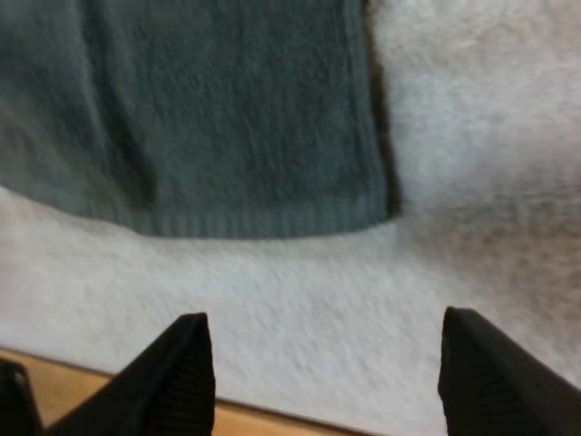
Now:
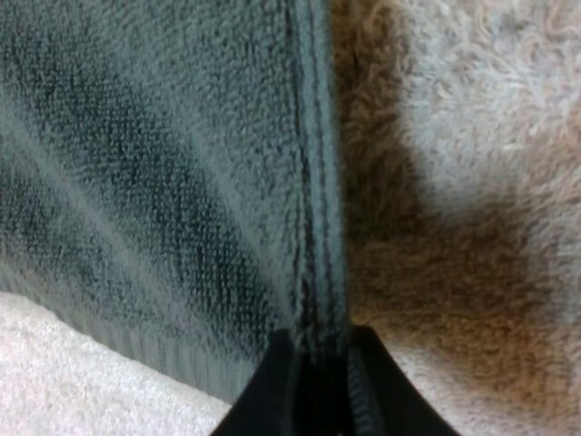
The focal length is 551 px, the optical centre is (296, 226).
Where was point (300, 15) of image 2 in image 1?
out of view
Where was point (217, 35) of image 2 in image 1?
out of view
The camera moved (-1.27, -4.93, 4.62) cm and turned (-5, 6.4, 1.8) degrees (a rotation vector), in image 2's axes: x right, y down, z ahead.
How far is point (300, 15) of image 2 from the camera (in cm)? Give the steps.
Match in image 1: out of view, so can't triangulate
Depth by eye ≈ 10.7 cm
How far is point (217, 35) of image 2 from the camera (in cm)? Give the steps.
Match in image 1: out of view, so can't triangulate
Depth by eye ≈ 11.8 cm
